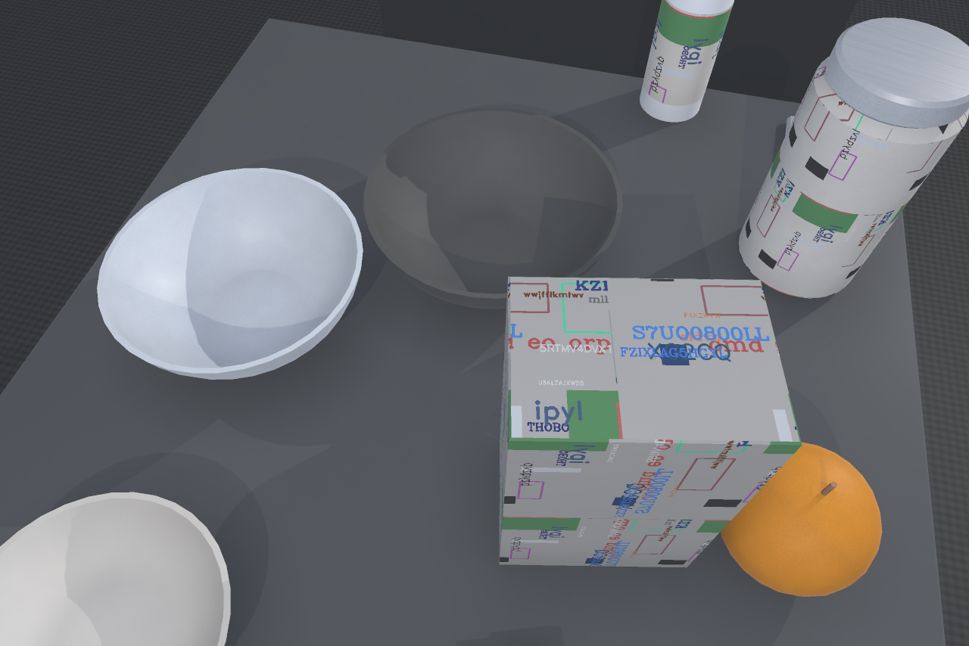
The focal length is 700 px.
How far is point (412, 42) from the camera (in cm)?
57.1
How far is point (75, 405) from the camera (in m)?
0.390
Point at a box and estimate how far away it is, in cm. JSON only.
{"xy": [635, 417], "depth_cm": 22.2}
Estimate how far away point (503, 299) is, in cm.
37.1
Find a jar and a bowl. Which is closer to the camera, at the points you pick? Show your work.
Jar: at (856, 153), depth ≈ 33.5 cm
Bowl: at (231, 273), depth ≈ 43.5 cm
Depths: 33.5 < 43.5
Answer: jar
